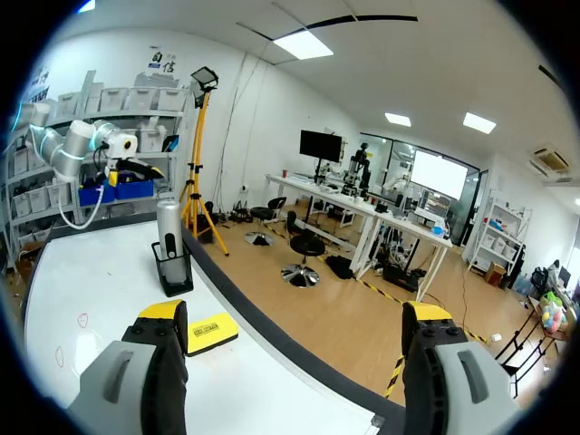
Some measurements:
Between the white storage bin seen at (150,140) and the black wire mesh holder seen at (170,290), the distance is 1767 mm.
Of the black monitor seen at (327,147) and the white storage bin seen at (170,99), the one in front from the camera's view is the white storage bin.
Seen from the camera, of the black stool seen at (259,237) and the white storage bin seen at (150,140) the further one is the black stool.
